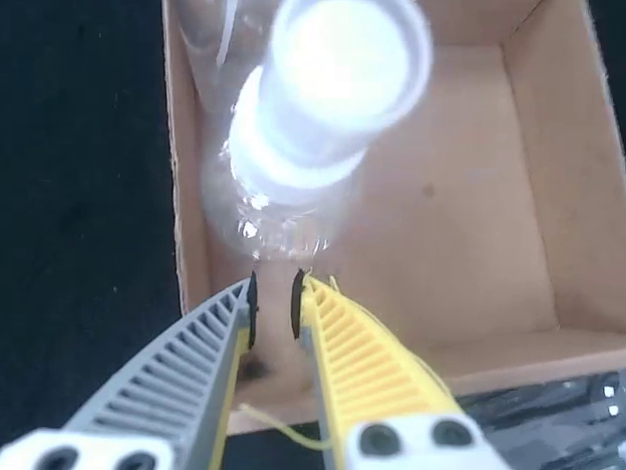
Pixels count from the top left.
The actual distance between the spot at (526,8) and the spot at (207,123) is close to 0.150 metres.
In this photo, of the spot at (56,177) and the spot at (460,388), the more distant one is the spot at (56,177).
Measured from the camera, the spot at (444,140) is 0.219 metres away.
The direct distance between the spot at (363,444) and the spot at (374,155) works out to 0.158 metres.
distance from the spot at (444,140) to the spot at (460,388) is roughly 0.123 metres
